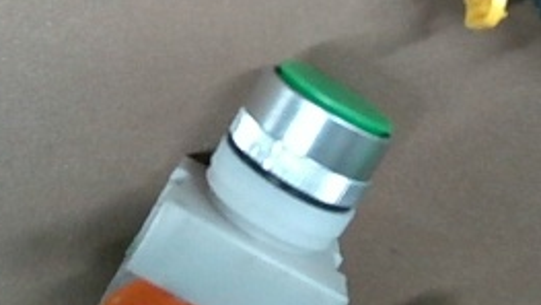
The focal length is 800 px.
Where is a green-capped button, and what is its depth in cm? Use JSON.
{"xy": [301, 77], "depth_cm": 13.8}
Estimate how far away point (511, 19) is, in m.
0.16
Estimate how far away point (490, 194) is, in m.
0.16
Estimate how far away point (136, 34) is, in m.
0.16
